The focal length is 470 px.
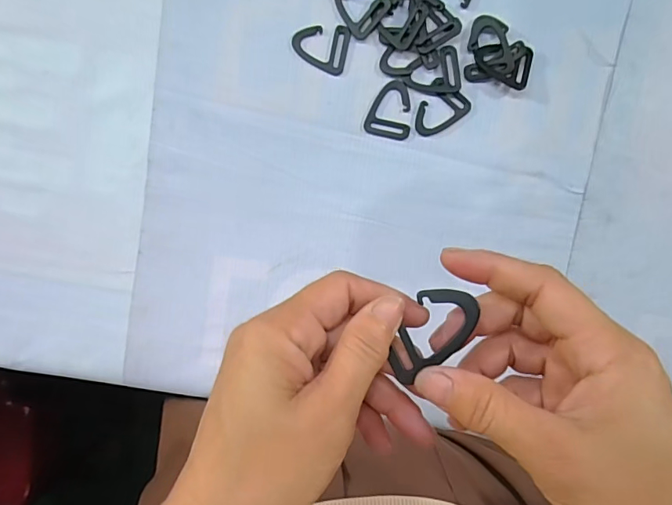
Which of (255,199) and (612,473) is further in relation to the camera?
(255,199)

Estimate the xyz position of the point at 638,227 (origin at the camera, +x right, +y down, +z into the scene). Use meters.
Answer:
(0.242, -0.020, 0.373)

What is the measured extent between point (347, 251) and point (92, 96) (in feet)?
0.800

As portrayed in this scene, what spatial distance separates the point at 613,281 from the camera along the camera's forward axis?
0.381 metres

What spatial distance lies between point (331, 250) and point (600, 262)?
0.717 ft

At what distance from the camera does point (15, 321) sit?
0.412 meters

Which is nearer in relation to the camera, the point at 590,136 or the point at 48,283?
the point at 590,136

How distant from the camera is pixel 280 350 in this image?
0.564 feet

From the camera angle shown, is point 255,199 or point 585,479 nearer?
point 585,479

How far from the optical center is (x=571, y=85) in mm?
362

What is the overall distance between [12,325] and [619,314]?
520 millimetres

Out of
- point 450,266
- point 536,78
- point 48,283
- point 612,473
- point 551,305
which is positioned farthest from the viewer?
point 48,283

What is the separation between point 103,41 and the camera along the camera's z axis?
0.380 metres

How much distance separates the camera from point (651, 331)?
0.382 m

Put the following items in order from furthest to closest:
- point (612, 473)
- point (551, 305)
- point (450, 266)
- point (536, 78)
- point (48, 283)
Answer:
1. point (48, 283)
2. point (536, 78)
3. point (450, 266)
4. point (551, 305)
5. point (612, 473)

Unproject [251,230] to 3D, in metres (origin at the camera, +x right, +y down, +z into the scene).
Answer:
(-0.071, -0.018, 0.389)

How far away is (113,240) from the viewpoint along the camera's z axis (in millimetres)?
395

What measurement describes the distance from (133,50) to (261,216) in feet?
0.551

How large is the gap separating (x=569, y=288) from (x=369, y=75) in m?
0.254

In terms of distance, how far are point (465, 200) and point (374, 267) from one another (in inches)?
3.59

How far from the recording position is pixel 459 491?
287mm

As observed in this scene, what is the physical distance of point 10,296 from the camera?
1.345ft

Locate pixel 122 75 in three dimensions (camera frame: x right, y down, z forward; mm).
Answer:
(-174, -144, 380)
